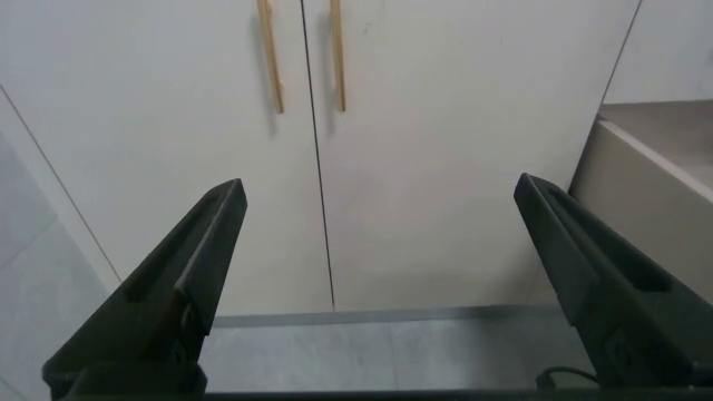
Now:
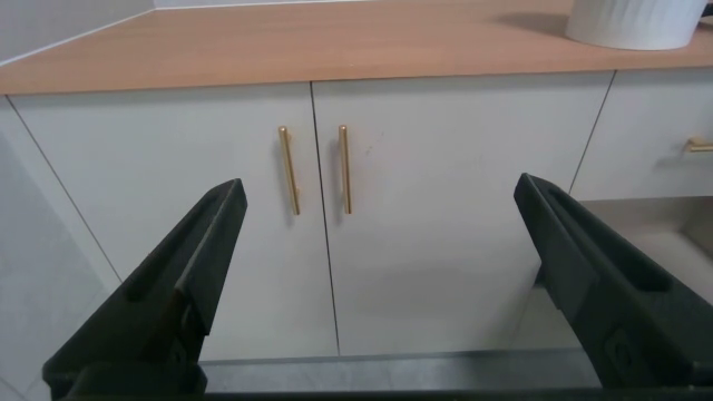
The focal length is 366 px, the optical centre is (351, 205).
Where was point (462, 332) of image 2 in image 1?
[473, 283]
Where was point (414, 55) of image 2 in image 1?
out of view
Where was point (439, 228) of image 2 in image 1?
[449, 141]
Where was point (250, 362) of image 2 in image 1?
[235, 325]
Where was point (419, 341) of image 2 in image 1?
[424, 294]
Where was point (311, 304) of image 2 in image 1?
[301, 244]
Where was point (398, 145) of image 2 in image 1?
[401, 20]
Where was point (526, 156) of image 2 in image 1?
[553, 39]
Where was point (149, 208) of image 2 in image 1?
[108, 111]
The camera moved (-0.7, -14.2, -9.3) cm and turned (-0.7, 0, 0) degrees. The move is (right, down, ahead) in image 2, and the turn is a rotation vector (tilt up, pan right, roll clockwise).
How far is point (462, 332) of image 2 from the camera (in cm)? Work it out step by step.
Match in image 1: (473, 283)
Lens distortion: small
With the camera's turn undone = (473, 283) rotated by (0.7, 0, 0) degrees = (473, 278)
Shift in y = 278 − 332 = -54 px
Pixels from centre = 278 − 205 = 73 px
Depth = (focal length × move down − pixels from centre × move ahead) ÷ shift = (366 × (-14.2) − 73 × (-9.3)) ÷ (-54) = (-5197.2 − (-678.9)) ÷ (-54) = -4518.3 ÷ (-54) = 83.7 cm
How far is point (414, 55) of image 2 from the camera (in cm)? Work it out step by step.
Match in image 1: out of view, so can't triangulate
Estimated depth ≈ 48.4 cm
